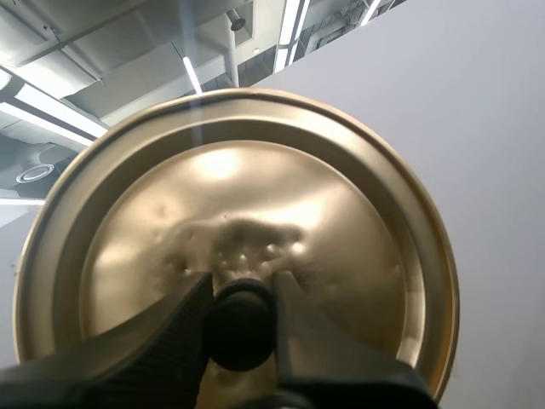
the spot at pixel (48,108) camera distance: 1.16 m.
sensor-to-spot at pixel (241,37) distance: 3.20 m.
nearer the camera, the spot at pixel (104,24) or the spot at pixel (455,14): The spot at pixel (455,14).
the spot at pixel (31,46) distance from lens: 2.18 m.
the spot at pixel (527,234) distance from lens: 0.44 m.
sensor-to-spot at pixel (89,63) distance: 2.55 m.
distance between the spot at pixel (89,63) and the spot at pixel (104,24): 0.40 m.
